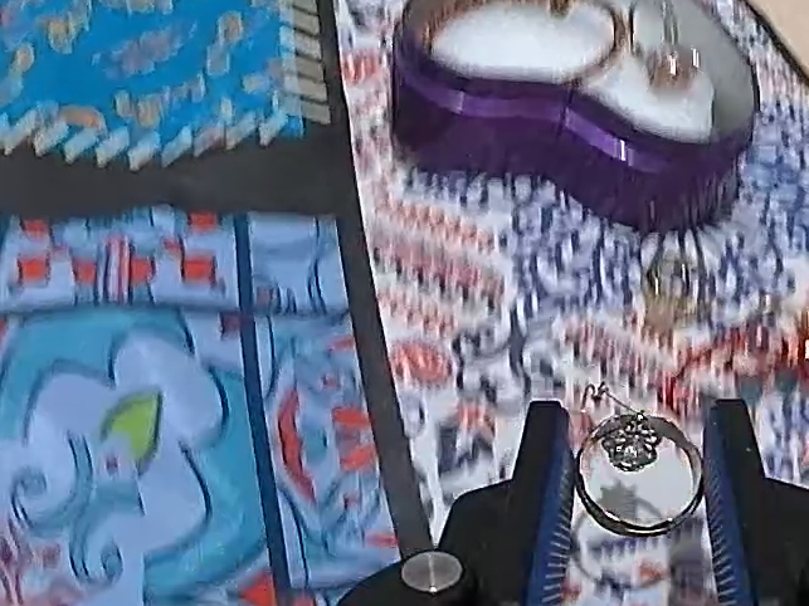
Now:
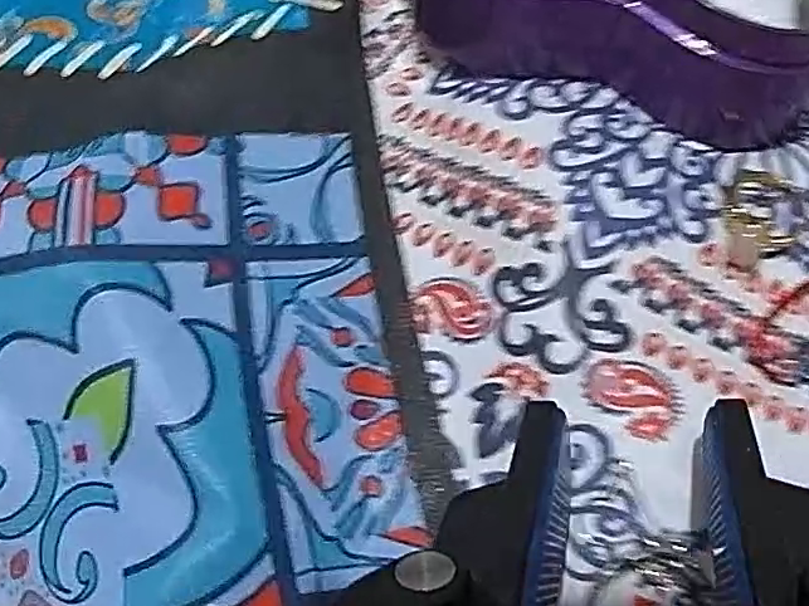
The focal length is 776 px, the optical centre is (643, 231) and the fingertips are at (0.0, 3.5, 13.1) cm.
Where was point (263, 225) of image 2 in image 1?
[267, 290]
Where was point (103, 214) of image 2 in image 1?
[137, 273]
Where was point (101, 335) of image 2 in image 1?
[134, 370]
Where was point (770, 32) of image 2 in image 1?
[686, 139]
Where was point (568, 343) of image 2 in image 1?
[512, 392]
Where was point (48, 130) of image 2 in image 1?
[87, 203]
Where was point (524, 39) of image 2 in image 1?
[482, 143]
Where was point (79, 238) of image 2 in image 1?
[118, 292]
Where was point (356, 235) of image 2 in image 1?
[343, 301]
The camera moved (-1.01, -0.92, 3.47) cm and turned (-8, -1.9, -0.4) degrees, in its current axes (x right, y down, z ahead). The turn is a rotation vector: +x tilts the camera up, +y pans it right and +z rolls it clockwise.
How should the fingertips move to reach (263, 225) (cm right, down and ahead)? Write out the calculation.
Same point in image 1: (267, 290)
Lens distortion: too large to triangulate
Estimated depth: about 14.0 cm
Right of the camera: about -7.5 cm
Down from the camera: about -0.1 cm
From the fingertips = (right, down, depth) - fingertips = (-7.5, -0.1, 14.0) - (0.0, 3.5, 13.1) = (-7.5, -3.6, 0.9) cm
Between the fingers? no
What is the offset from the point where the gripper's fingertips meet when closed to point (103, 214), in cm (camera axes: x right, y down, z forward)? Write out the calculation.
Same point in image 1: (137, 273)
Lens distortion: large, but it has little effect on this depth
Corrected for the turn = (137, 273) rotated by (8, 1.9, 0.4) degrees = (172, 161)
Parallax in x = 172 - 103 = 69 px
Pixels from centre = 172 - 643 = -471 px
Depth = (focal length * move right - pixels from centre * move ahead) / parallax = (776 * (-1.01) - (-471) * 3.47) / 69 = (-783.76 - (-1634.37)) / 69 = 850.61 / 69 = 12.3 cm
Right of the camera: about -10.4 cm
Down from the camera: about -0.3 cm
From the fingertips = (right, down, depth) - fingertips = (-10.4, -0.3, 12.3) - (0.0, 3.5, 13.1) = (-10.4, -3.8, -0.8) cm
Between the fingers? no
